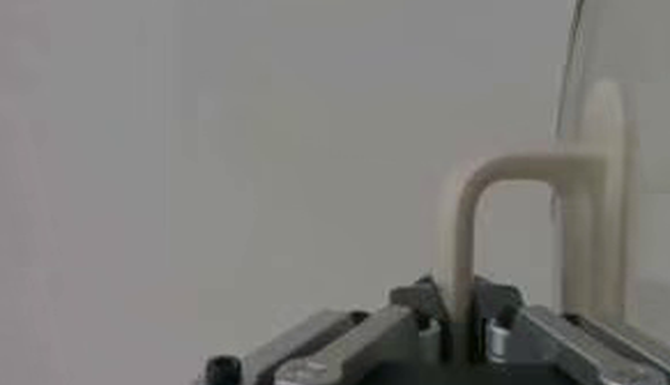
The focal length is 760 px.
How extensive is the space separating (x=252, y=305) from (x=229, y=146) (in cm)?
11.6

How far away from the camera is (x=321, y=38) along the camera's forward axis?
560mm

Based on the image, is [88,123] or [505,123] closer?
[505,123]

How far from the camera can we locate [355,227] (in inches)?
22.05

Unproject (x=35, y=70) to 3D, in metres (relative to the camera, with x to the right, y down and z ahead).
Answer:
(-0.222, -0.092, 0.586)

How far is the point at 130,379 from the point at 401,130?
266 millimetres

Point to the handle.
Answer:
(459, 222)

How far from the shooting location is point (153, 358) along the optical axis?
582 millimetres

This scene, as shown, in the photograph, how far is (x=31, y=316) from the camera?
0.593 metres

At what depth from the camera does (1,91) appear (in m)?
0.589

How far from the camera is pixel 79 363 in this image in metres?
0.589

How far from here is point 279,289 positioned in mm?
568

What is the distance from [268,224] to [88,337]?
0.504ft

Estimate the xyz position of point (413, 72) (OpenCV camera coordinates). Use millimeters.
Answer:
(58, -88, 552)

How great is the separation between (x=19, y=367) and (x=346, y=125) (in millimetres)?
295

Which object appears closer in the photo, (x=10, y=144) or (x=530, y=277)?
(x=530, y=277)

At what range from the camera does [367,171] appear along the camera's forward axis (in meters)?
0.558
